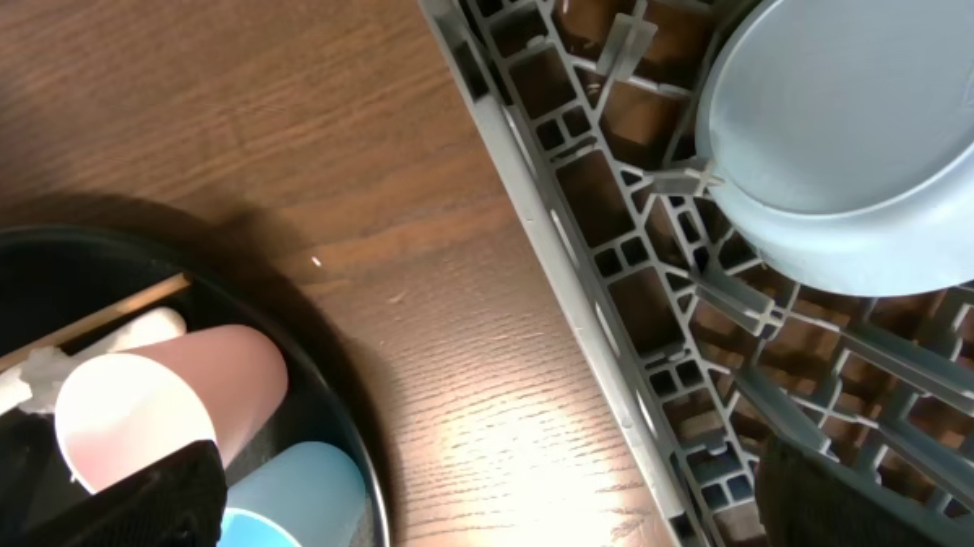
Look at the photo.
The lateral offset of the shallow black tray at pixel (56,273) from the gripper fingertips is 0.256 m to the left.
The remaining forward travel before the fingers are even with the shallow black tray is 0.209 m.
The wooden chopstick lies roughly 0.263 m from the fingertips.
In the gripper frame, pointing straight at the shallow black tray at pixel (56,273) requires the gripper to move down.
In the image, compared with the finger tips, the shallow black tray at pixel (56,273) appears higher.
